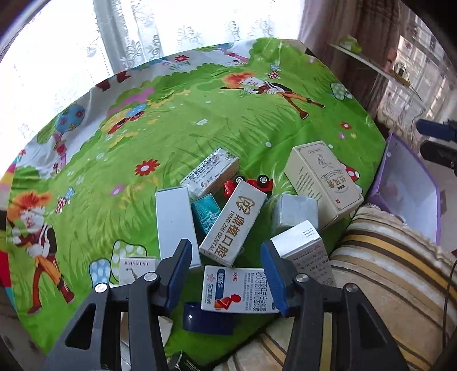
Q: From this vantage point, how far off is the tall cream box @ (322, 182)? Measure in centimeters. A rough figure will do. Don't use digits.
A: Seventeen centimetres.
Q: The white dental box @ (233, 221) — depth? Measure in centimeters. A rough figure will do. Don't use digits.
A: Fifteen centimetres.
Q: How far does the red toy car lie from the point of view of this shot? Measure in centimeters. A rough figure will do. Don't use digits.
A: Nineteen centimetres.
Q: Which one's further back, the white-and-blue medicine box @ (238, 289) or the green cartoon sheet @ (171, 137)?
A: The green cartoon sheet.
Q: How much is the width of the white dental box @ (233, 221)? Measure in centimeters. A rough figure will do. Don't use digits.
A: Three centimetres.
